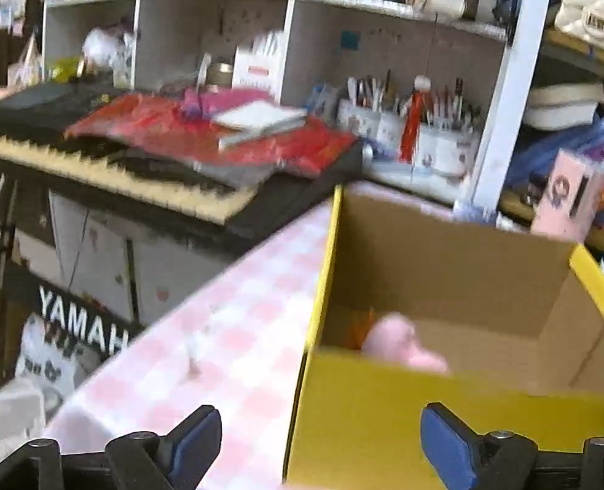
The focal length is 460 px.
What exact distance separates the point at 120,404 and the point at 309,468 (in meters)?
0.147

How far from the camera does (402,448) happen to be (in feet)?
0.749

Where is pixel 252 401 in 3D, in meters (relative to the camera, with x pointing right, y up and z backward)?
(-0.037, -0.113, -0.321)

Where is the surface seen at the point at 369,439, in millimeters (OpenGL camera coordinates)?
(36, -104, -228)

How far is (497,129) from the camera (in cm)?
64.0

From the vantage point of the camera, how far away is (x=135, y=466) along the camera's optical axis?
0.080 meters

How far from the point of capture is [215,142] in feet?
2.150

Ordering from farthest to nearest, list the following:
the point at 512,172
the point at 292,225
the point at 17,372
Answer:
1. the point at 17,372
2. the point at 512,172
3. the point at 292,225

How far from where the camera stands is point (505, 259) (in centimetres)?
39.6

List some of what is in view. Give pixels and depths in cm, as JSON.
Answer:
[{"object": "table", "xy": [223, 344], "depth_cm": 37.2}, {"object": "keyboard", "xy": [106, 166], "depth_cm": 66.4}, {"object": "pink plush toy", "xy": [404, 341], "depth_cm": 31.3}]

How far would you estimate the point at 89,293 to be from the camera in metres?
1.328

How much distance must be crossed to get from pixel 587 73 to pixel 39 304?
1.290 metres

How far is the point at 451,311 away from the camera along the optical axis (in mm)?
431

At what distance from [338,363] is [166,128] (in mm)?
590

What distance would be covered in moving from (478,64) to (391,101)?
0.206 meters

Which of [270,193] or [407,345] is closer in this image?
[407,345]

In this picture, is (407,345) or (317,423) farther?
(407,345)

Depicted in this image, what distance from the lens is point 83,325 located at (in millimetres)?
965
